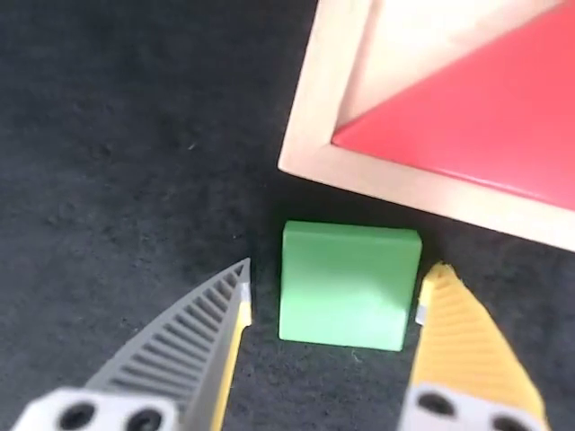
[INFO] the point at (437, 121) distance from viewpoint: 9 centimetres.
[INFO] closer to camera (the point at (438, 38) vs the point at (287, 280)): The point at (438, 38).
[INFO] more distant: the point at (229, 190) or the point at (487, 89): The point at (229, 190).
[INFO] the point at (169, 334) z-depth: 9 centimetres.
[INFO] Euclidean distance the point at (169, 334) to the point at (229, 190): 4 centimetres.
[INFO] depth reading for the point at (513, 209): 9 centimetres.
